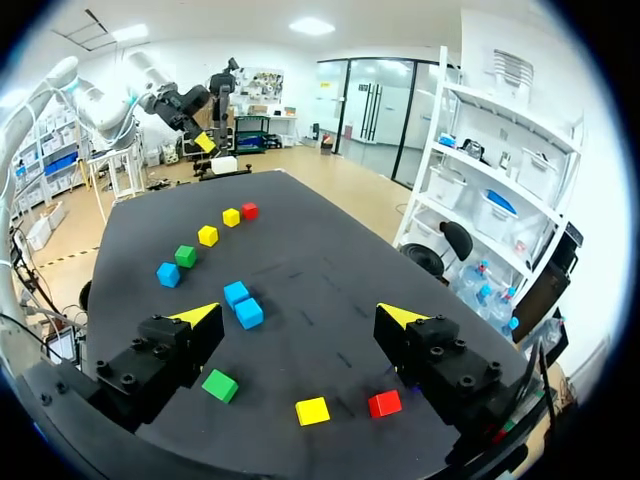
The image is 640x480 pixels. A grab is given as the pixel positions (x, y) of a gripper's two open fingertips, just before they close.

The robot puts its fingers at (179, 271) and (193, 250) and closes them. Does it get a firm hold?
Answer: Yes

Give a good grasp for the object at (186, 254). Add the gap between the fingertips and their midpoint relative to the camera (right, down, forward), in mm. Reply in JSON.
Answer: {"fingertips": [[173, 260], [201, 259]], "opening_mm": 61, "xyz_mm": [-231, 53, 362]}

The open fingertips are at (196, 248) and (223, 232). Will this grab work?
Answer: Yes

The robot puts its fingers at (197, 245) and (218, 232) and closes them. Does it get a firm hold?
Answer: Yes

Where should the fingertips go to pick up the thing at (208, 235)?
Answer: [[193, 241], [224, 237]]

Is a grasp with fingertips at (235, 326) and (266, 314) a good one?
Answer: Yes

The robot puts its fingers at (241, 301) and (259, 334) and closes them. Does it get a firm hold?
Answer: No

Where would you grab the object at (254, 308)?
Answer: [[233, 325], [264, 310]]

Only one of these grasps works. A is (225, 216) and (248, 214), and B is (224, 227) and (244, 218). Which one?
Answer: B

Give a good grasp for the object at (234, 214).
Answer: [[219, 221], [243, 219]]

